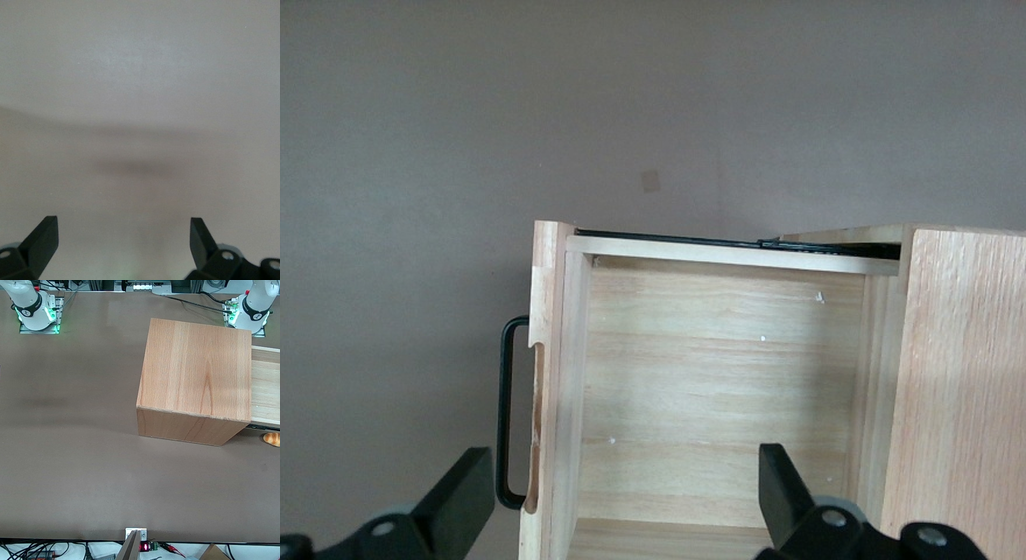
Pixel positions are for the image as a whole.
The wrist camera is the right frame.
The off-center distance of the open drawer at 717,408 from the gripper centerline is 72 millimeters to the right.
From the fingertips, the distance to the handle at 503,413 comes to 257 millimeters.
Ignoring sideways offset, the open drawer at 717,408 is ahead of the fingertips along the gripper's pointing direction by 255 millimeters.
